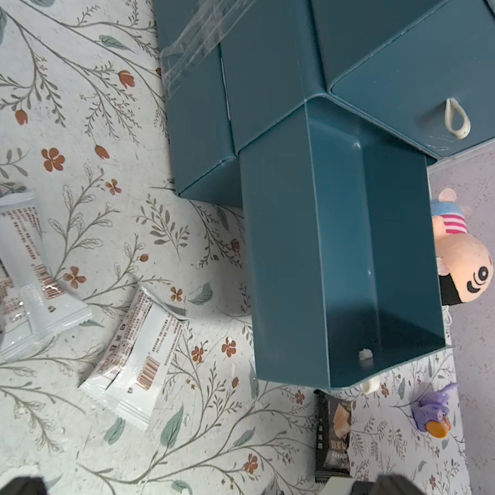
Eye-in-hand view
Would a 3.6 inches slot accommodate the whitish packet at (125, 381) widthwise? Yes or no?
Yes
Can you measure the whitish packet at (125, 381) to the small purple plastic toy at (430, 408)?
18.2 inches
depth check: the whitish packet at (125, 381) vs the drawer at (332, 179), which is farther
The drawer
